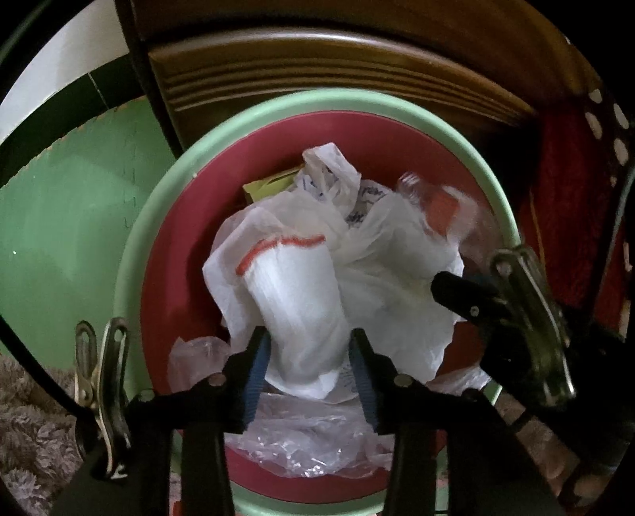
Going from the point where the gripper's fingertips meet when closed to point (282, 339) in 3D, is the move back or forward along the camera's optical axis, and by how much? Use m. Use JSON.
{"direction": "back", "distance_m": 0.024}

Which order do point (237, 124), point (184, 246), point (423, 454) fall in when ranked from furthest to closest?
point (184, 246), point (237, 124), point (423, 454)

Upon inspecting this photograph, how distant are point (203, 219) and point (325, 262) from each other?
7.5 centimetres

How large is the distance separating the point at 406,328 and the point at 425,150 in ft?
0.374

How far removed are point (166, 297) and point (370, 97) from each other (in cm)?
15.8

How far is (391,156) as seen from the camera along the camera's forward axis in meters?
0.144

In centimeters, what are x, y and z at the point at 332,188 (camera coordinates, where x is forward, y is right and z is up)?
(13.1, 1.3, 4.5)

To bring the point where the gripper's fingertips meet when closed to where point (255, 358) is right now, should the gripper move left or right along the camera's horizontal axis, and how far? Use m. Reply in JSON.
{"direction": "left", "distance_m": 0.020}

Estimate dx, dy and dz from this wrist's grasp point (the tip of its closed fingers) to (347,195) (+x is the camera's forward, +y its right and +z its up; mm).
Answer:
(2, 22, 77)

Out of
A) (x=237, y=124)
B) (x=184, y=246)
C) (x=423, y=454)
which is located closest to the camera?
(x=423, y=454)

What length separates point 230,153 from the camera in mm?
112

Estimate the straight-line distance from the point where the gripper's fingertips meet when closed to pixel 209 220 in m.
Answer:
0.087

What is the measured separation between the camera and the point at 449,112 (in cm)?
15.9

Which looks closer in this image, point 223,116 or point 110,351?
point 110,351

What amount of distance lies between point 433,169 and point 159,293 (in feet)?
0.603

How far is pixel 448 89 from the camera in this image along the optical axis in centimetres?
12.6

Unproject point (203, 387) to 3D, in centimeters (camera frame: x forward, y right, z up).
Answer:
(6.9, -3.5, -3.9)

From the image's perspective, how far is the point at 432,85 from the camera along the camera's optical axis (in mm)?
122

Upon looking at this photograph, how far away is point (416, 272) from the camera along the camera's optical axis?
0.129 m

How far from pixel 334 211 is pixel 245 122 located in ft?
0.219

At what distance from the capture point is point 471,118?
0.560 ft

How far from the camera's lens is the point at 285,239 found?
0.344ft

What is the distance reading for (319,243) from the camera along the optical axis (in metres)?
0.112

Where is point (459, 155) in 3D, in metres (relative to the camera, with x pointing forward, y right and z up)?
(0.125, 0.100, 0.076)

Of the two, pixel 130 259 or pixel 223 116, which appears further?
pixel 223 116

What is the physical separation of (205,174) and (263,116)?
0.137 ft

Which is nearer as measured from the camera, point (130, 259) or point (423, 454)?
point (423, 454)
